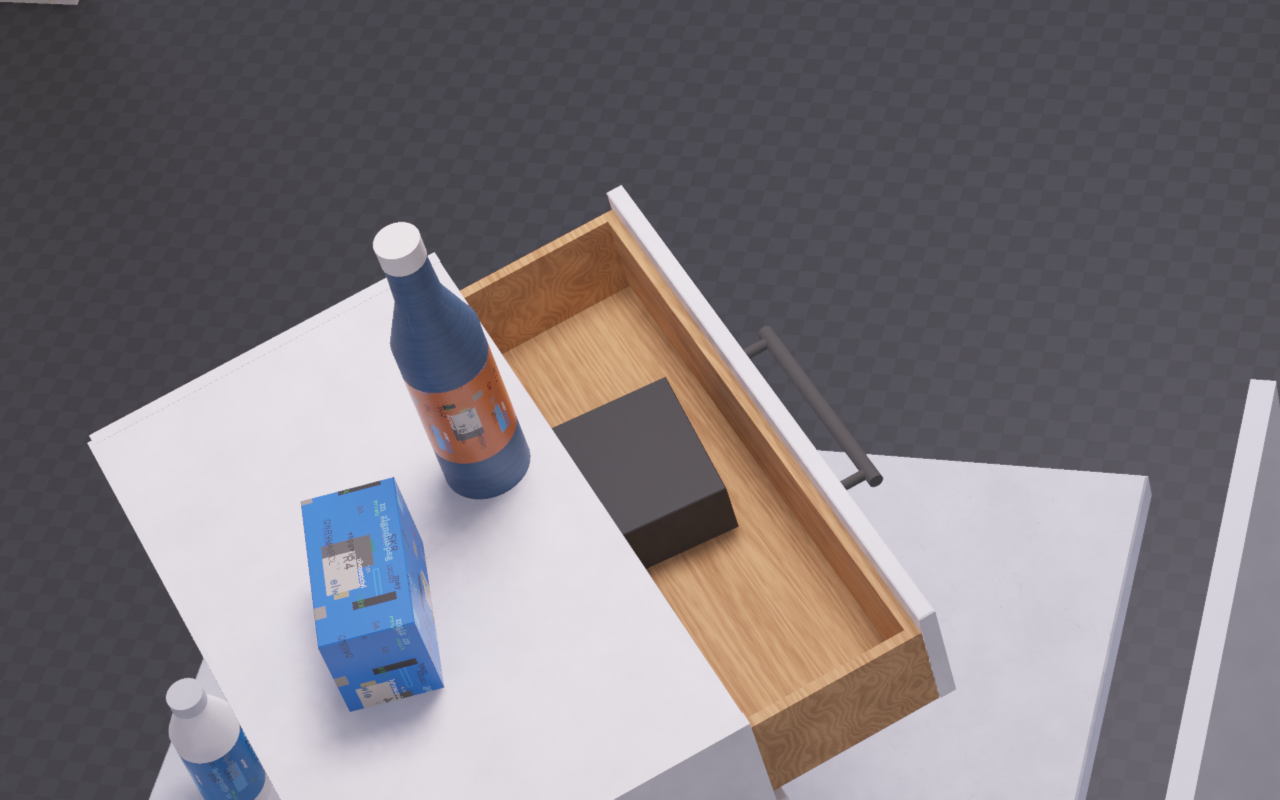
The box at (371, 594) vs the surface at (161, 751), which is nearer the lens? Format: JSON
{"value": "box at (371, 594)"}

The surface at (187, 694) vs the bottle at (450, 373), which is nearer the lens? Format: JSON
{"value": "bottle at (450, 373)"}

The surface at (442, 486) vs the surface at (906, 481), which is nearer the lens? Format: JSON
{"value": "surface at (442, 486)"}

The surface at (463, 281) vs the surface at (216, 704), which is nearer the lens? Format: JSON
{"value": "surface at (216, 704)"}

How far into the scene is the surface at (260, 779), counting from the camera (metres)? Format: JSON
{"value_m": 2.99}

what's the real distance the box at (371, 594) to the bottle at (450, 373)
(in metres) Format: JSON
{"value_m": 0.15}

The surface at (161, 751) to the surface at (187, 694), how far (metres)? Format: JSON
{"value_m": 1.23}

